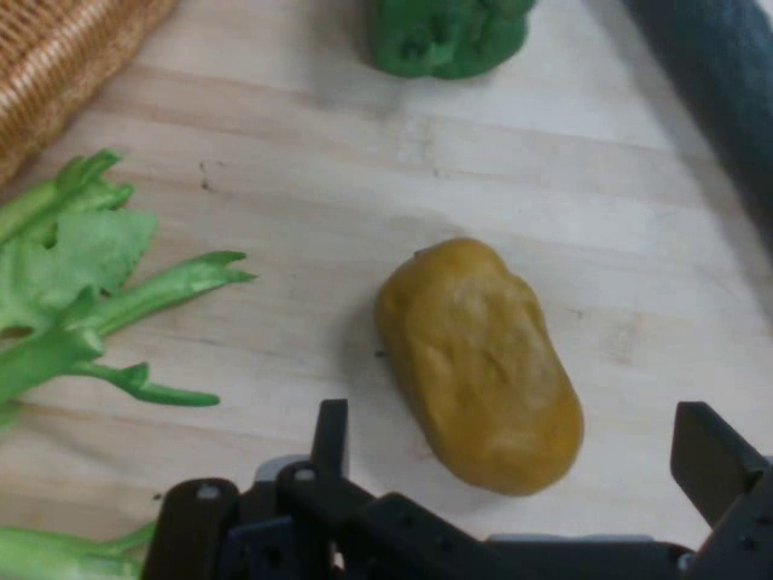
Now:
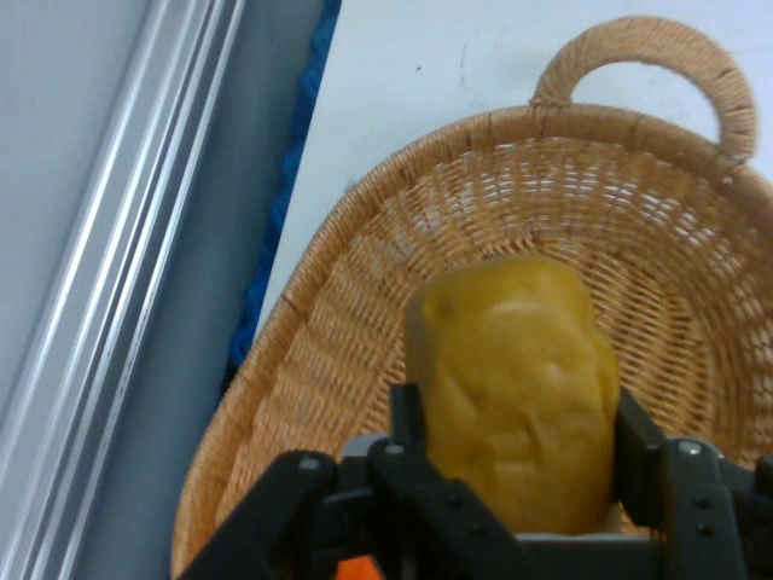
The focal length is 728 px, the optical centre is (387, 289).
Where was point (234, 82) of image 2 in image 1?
out of view
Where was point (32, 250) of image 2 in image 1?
out of view
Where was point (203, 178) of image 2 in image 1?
out of view
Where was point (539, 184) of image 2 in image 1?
out of view
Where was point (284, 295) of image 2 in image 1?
out of view
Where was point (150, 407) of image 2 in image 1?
out of view
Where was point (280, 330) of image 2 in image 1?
out of view
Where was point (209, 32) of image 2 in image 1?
out of view
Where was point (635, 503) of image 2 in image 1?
on the gripper
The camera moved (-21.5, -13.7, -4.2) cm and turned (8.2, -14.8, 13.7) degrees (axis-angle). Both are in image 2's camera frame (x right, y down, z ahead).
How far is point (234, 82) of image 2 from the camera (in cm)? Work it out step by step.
In image 1: out of view, so can't triangulate
Depth by eye ~ 73.0 cm
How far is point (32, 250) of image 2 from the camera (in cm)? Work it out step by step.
In image 1: out of view, so can't triangulate
Depth by eye ~ 53.8 cm
